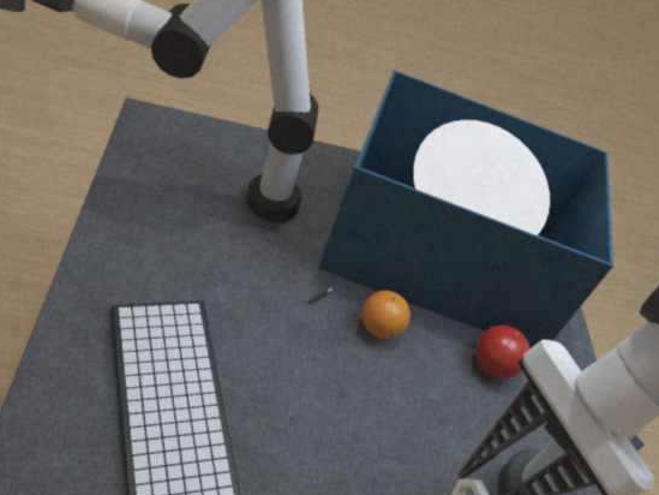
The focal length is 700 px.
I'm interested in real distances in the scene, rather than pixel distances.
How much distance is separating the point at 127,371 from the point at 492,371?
1.748 ft

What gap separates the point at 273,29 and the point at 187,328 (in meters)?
0.432

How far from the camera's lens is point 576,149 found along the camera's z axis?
1.218 metres

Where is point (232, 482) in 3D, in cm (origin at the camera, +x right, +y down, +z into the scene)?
(-12.0, 28.8, 84.8)

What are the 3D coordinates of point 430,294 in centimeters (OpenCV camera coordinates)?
(16.4, 7.7, 112.5)

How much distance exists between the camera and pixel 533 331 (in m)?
1.118

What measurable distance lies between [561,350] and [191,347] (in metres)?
0.554

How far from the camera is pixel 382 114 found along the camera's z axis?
4.180 ft

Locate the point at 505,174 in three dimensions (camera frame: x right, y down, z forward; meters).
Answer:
(0.297, -0.122, 1.169)

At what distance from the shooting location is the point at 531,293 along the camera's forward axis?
3.504 feet

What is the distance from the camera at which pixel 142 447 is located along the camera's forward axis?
0.848 metres

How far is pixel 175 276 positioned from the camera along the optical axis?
106.6 centimetres

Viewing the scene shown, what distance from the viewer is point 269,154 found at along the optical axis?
3.735ft

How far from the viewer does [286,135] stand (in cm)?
107.7

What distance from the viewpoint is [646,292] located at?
235.3cm
